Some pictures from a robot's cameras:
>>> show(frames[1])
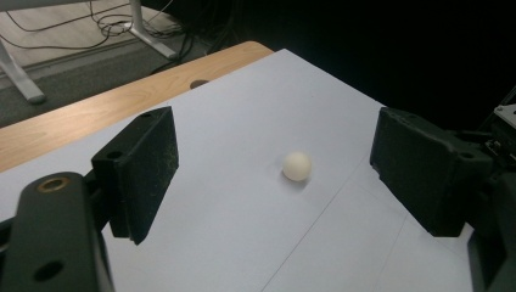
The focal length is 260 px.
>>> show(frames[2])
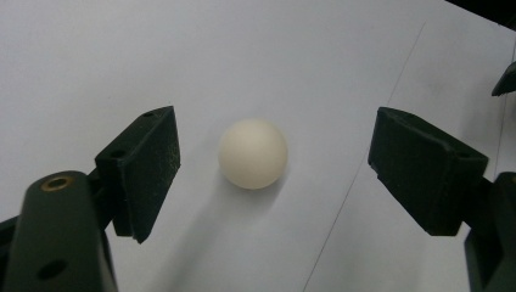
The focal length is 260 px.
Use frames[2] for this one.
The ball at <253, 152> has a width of thirty-eight millimetres.
